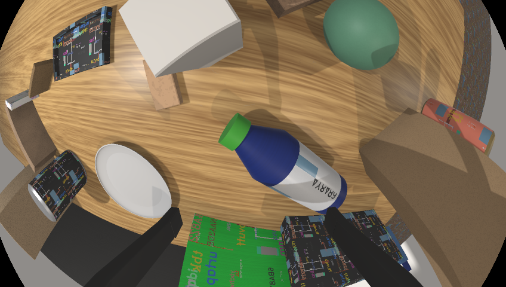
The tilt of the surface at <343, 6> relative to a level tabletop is 64°.
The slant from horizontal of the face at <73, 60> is 0°.
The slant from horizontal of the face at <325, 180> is 40°.
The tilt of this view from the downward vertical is 28°.
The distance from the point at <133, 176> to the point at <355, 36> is 283mm.
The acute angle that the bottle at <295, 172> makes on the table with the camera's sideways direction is 37°.
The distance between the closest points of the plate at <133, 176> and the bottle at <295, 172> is 95mm.
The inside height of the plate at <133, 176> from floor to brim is 9mm.
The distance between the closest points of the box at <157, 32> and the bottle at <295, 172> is 46mm.
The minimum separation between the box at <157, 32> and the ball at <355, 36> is 66mm.
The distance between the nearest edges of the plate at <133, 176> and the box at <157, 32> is 125mm.
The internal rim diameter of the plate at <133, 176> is 133mm.
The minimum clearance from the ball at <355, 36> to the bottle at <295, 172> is 79mm.
